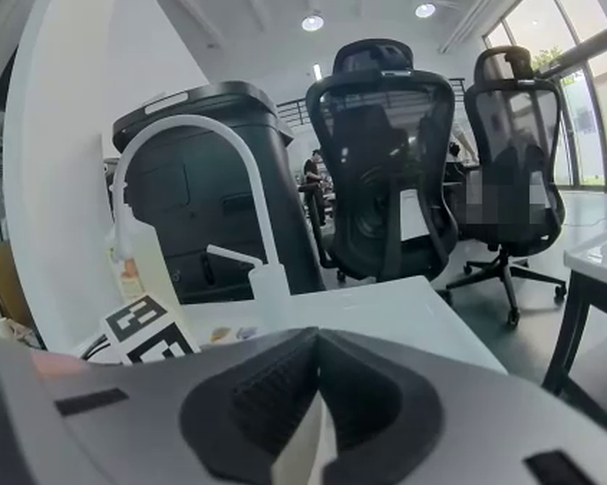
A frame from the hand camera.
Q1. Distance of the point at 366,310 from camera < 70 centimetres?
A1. Yep.

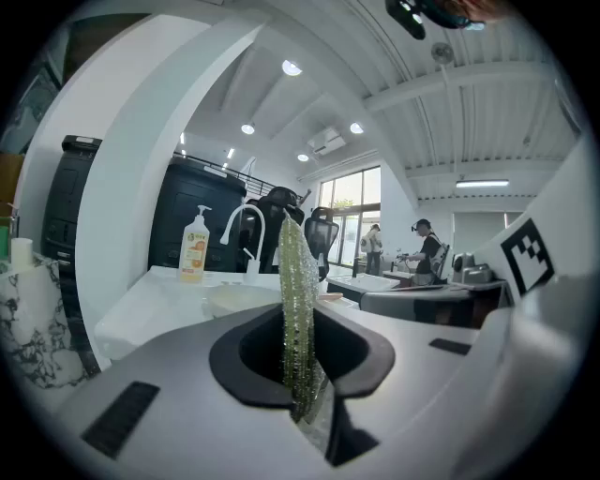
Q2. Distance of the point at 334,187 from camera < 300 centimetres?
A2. Nope.

